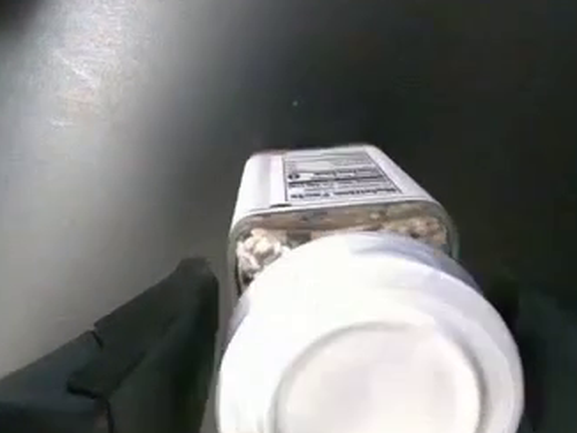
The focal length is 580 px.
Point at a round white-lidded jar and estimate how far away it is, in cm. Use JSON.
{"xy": [372, 380], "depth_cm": 7.6}
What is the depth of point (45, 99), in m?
0.16
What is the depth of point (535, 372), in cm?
8.6
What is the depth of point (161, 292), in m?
0.09
